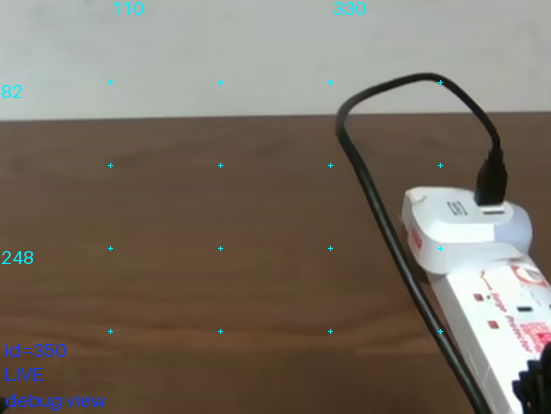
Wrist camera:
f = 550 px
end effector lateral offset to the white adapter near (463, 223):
13.4 cm right
